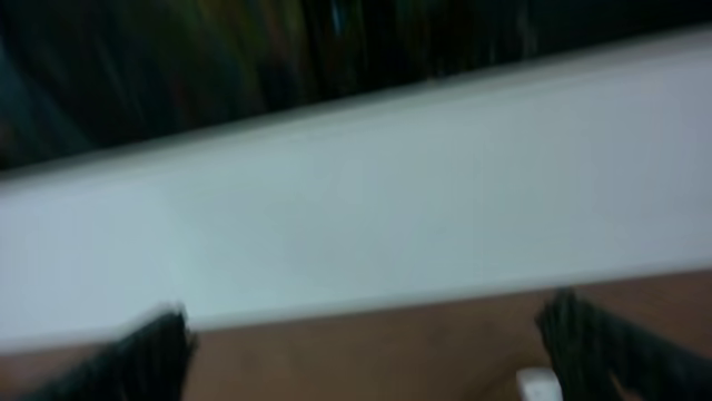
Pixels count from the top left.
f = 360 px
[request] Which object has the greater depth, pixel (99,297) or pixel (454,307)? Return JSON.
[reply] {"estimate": "pixel (99,297)"}
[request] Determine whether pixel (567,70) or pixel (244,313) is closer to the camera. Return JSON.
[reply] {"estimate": "pixel (567,70)"}
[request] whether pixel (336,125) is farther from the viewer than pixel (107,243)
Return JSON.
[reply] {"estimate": false}
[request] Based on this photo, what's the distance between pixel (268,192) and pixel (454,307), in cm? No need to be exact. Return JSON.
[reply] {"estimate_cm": 39}
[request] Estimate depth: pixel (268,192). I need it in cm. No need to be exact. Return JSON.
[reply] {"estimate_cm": 62}
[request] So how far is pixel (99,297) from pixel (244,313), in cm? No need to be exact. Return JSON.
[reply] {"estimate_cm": 31}
